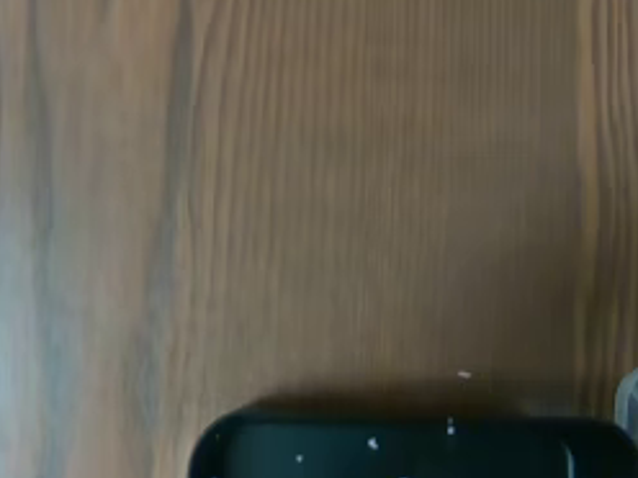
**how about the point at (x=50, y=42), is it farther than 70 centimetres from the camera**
no

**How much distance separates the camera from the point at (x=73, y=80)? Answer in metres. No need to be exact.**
Roughly 0.36 metres from the viewpoint.

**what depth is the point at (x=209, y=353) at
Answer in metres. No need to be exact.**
Roughly 0.36 metres.

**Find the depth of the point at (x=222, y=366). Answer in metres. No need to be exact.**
The camera is 0.36 metres from the point at (x=222, y=366).

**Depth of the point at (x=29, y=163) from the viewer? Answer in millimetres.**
Roughly 352 millimetres.

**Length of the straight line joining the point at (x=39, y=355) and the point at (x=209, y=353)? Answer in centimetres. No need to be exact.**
About 7 centimetres apart.

